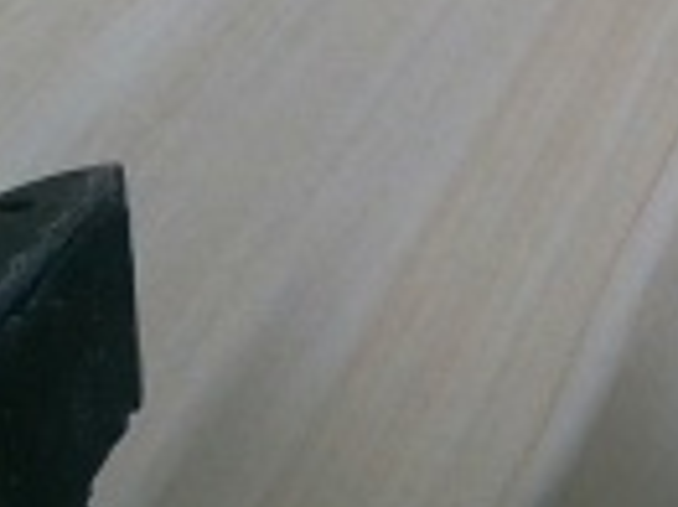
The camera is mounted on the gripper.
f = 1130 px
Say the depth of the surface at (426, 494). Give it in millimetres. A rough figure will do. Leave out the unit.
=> 126
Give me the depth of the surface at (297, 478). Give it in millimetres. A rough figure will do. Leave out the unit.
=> 127
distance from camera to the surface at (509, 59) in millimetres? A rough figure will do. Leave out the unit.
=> 142
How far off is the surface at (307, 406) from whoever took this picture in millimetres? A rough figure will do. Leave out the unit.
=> 129
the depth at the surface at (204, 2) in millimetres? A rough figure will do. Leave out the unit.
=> 143
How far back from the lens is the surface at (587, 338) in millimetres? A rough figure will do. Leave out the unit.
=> 132
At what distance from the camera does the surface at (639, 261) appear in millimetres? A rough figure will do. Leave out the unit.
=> 135
